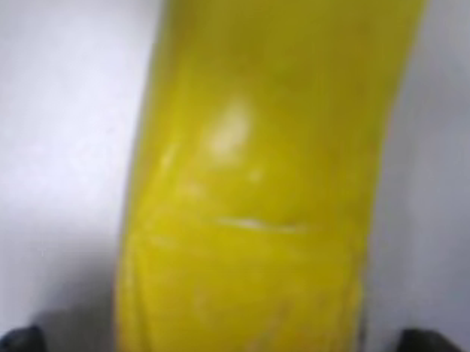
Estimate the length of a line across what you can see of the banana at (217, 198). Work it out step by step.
Real span: about 3.4 cm
Edge pixels: (129, 186), (370, 219)
Apparent span = sqrt((370 - 129)^2 + (219 - 186)^2) = 243 px
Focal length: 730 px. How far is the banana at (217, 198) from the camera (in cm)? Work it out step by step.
Distance = focal length * real span / apparent span = 730 * 3.4 / 243 = 10.2 cm
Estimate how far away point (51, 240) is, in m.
0.115
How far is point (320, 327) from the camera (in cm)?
10.1
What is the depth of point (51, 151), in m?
0.112
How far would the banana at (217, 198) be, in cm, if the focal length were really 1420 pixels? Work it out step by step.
Distance = focal length * real span / apparent span = 1420 * 3.4 / 243 = 19.9 cm
